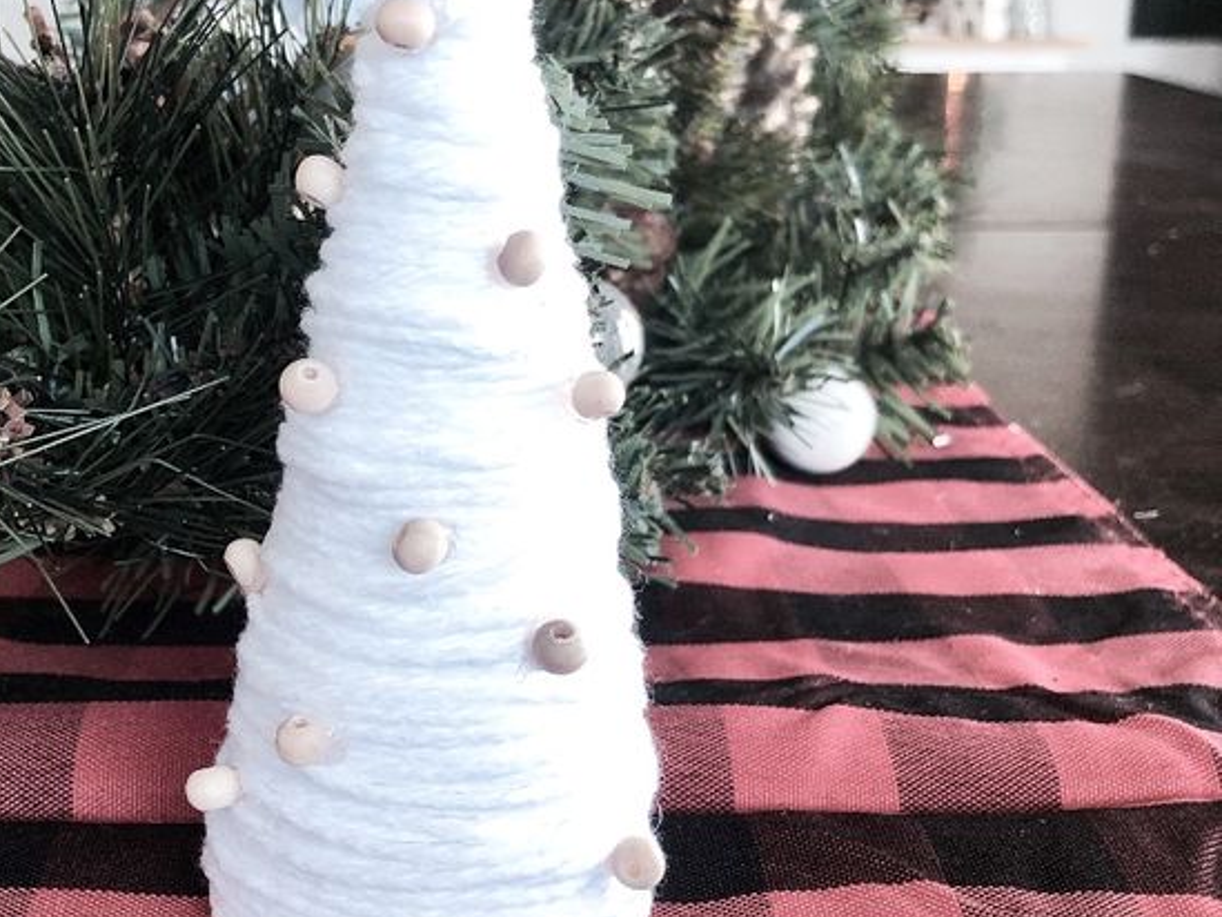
* **the white yarn wrap @ [515, 499] vs the silver ornament ball @ [617, 330] nearer:** The white yarn wrap.
* **distance camera to the white ornament ball @ [826, 426]:** 23.0in.
* **the surface at [481, 715] distance to camera:** 15.7in.
* **lens-to-surface at [840, 760] distance:** 18.5in.
